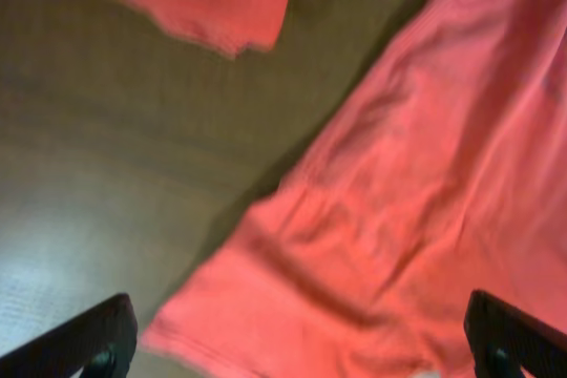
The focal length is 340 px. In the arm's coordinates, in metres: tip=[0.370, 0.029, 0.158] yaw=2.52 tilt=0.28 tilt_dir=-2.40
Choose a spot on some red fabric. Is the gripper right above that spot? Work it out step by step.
Red fabric: pixel (460, 189)
Going straight down, the gripper lands at: (288, 196)
Offset right in the picture ≈ 0.134 m
Offset up in the picture ≈ 0.005 m
Picture right, in the arm's axes = (cos(yaw), sin(yaw)) = (cos(2.52), sin(2.52)) = (-0.813, 0.582)
Picture up, in the arm's axes = (-sin(yaw), cos(yaw)) = (-0.582, -0.813)
Move = offset right × picture right + offset up × picture up = 0.134 × (-0.813, 0.582) + 0.005 × (-0.582, -0.813) = (-0.112, 0.074) m
New position = tip + move = (0.370, 0.029) + (-0.112, 0.074) = (0.258, 0.103) m
Length of the move = √((-0.112)² + 0.074²) = 0.134 m
Lined up (within 0.02 m)? 0.134 ≥ 0.02, so no
